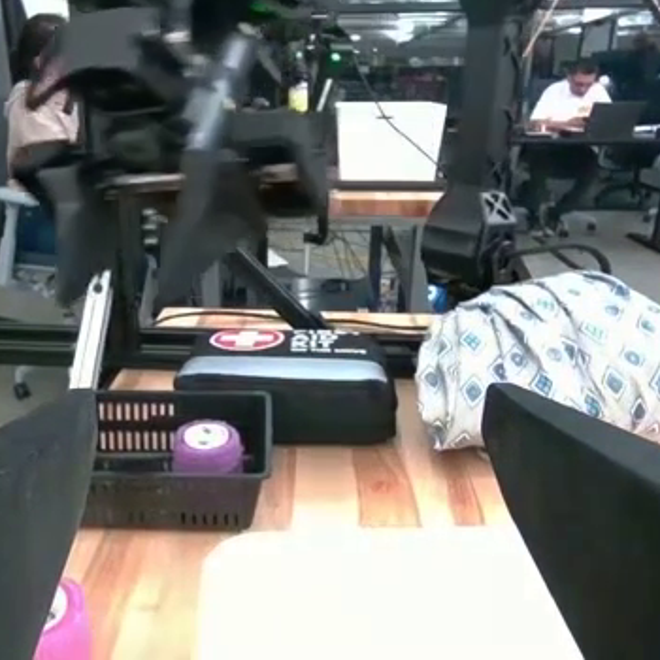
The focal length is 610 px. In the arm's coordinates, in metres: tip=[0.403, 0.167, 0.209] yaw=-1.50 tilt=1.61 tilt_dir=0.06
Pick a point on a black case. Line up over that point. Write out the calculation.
Black case: at (280, 389)
Where the gripper would land: below the image
Gap right in the image: about 0.005 m
Gap up in the image: about 0.341 m
Image right, in the arm's axes = (cos(yaw), sin(yaw)) = (cos(-1.50), sin(-1.50)) = (0.071, -0.997)
Image up, in the arm's axes = (-sin(yaw), cos(yaw)) = (0.997, 0.071)
Move = gap right * image right + gap up * image up = 0.005 * (0.071, -0.997) + 0.341 * (0.997, 0.071) = (0.340, 0.019) m
Goal = tip + move = (0.403, 0.167) + (0.340, 0.019) = (0.743, 0.186) m
Distance to move = sqrt(0.340^2 + 0.019^2) = 0.341 m
Lined up before the move (within 0.02 m)? 0.341 >= 0.02, so no
